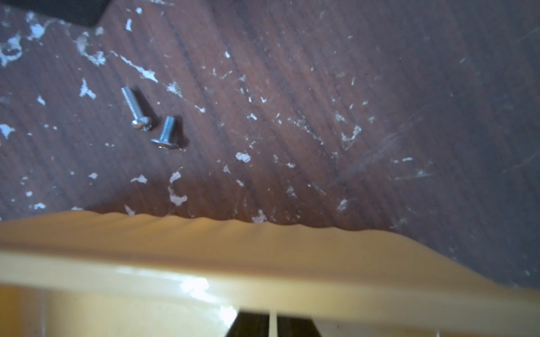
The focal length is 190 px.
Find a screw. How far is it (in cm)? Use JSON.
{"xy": [141, 123], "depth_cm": 9.6}
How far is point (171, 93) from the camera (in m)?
0.100
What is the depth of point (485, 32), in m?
0.086
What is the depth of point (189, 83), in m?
0.099
